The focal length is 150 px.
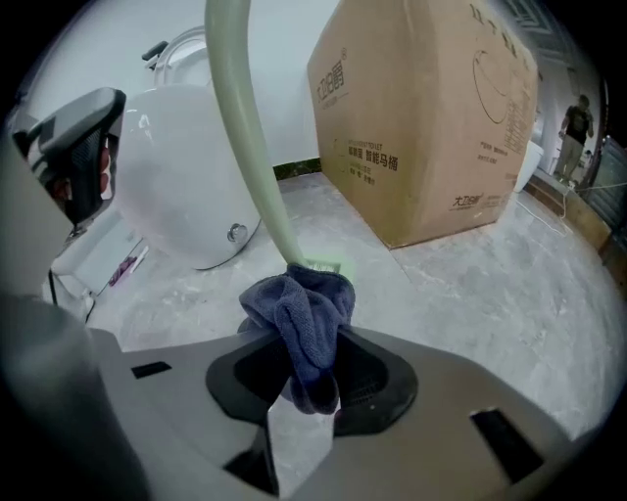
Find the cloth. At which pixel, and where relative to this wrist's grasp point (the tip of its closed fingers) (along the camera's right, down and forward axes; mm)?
[298, 314], offset (-3, -15, -22)

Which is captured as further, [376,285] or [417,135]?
[376,285]

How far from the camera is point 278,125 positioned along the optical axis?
68.0 centimetres

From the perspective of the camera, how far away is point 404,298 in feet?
0.806

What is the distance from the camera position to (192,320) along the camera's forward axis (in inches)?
10.30

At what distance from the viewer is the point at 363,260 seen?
12.92 inches

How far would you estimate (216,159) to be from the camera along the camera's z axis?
26.0 centimetres

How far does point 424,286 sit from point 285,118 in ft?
3.253

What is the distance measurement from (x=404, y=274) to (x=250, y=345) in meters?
0.311

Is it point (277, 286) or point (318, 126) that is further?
point (318, 126)

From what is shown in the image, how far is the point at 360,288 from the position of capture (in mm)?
279

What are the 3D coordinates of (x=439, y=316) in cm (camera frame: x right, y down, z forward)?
(22.4, 11.8, 20.6)

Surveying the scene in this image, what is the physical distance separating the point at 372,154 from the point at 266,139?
0.730 meters

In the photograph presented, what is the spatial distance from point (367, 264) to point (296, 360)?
0.271 metres

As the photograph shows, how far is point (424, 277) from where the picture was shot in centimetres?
26.8

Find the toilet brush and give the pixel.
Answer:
[246,137]

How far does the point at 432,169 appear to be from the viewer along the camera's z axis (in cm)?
19.9

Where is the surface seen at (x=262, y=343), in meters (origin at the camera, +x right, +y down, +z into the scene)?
(-0.029, 0.051, 0.071)

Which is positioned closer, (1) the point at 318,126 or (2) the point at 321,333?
(2) the point at 321,333
